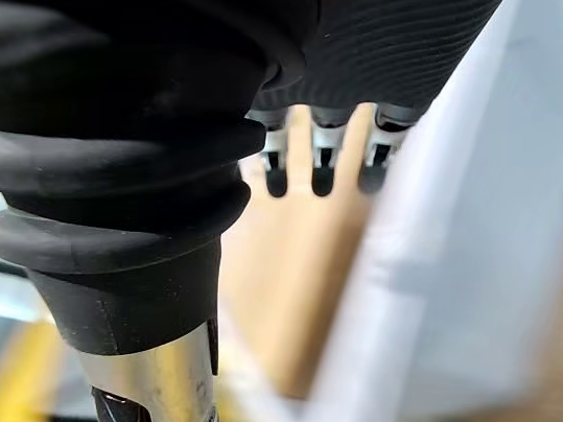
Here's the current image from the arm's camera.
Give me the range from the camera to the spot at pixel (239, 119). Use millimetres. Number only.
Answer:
63
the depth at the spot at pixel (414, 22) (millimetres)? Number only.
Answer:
66
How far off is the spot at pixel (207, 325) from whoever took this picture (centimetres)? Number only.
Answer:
7.8
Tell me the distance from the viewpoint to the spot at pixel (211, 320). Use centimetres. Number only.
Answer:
8.0
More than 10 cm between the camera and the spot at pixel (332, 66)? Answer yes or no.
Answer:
No.
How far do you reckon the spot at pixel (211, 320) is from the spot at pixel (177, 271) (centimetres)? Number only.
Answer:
2.3
